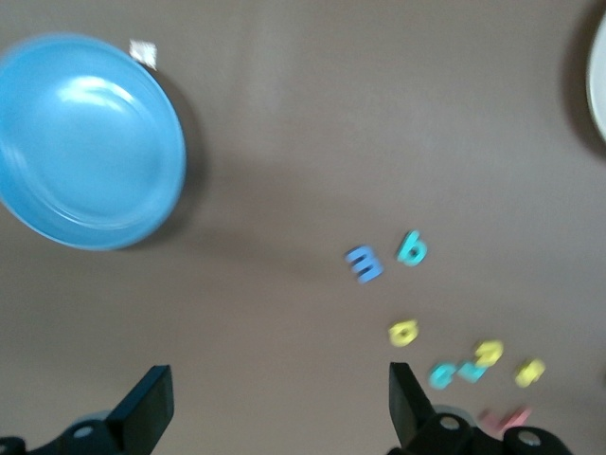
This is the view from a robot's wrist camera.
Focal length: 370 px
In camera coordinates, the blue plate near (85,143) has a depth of 14.4 inches.
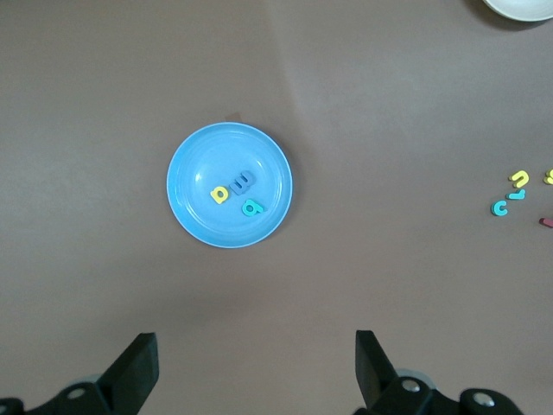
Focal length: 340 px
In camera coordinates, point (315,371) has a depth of 23.3 inches.
